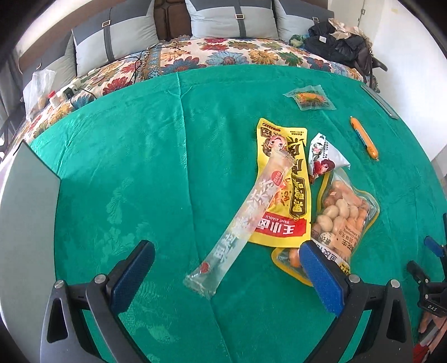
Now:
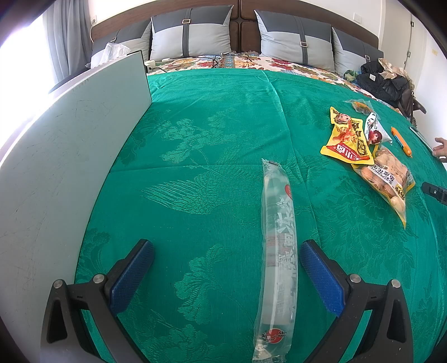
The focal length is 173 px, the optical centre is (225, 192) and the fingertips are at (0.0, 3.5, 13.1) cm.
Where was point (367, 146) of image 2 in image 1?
[309, 189]
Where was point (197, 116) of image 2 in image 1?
[97, 205]
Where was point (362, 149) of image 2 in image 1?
[299, 201]
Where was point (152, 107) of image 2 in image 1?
[62, 188]
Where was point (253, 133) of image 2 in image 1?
[150, 226]
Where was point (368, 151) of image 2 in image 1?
[309, 202]
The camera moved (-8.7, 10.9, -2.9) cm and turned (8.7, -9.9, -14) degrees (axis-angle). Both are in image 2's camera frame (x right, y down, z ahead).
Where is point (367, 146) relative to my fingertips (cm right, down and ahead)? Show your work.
Match in image 1: (309, 189)
Lens distortion: too large to triangulate
Depth ≈ 17.2 cm
Right of the camera ≈ 19.6 cm
Down from the camera ≈ -6.3 cm
From the fingertips = (right, down, depth) − fingertips = (19.6, -6.3, 17.2) − (0.0, 3.5, 13.1) = (19.6, -9.8, 4.1) cm
Between the fingers? no
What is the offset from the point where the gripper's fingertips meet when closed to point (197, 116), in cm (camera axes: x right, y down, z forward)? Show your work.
Match in image 1: (97, 205)
Lens distortion: noticeable, but triangulation still works here
With the camera's turn undone = (97, 205) rotated by (-8.7, 9.9, 14) degrees = (135, 204)
Parallax in y = 204 − 116 = 88 px
Pixels from centre = 204 − 192 = 12 px
Depth = (focal length × move down − pixels from centre × move ahead) / parallax = (173 × 10.9 − 12 × (-2.9)) / 88 = (1885.7 − (-34.8)) / 88 = 1920.5 / 88 = 21.8 cm
Right of the camera ≈ -3.8 cm
Down from the camera ≈ -10.3 cm
From the fingertips = (right, down, depth) − fingertips = (-3.8, -10.3, 21.8) − (0.0, 3.5, 13.1) = (-3.8, -13.8, 8.7) cm
Between the fingers? no
